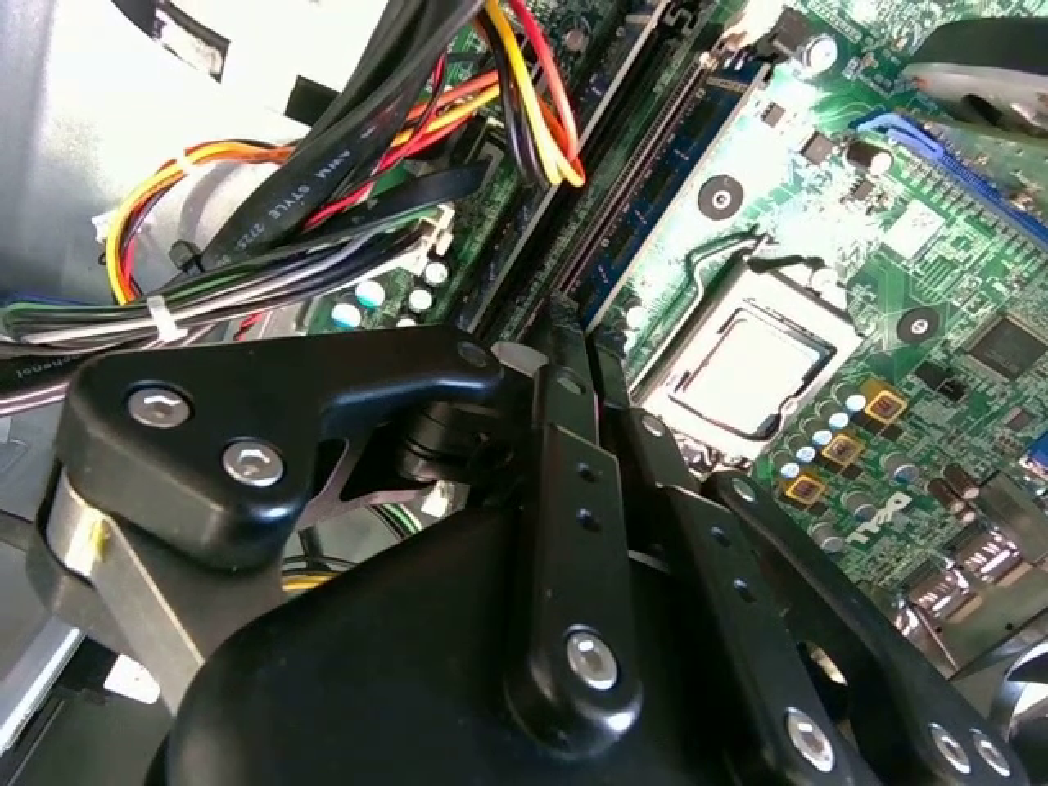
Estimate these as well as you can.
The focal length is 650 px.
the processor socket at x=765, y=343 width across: 5.4 centimetres.
